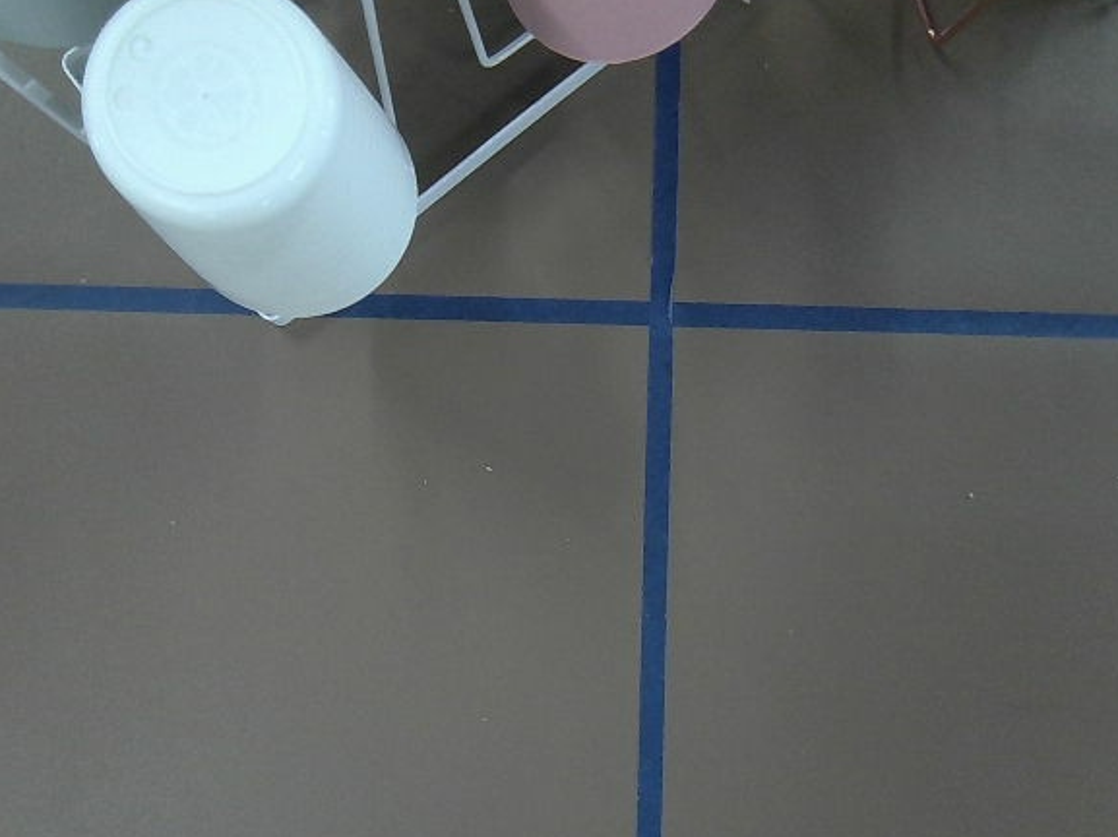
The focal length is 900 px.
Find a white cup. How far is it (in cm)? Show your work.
Pixel: (252, 144)
Edges: (155, 233), (344, 61)
Apparent size = sqrt((344 - 155)^2 + (233 - 61)^2) = 256 px
Real size ≈ 5.9 cm
Depth = focal length * real size / apparent size = 900 * 5.9 / 256 = 20.7 cm
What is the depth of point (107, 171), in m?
0.198
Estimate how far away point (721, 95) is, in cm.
35.8
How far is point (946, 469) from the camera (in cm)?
35.7
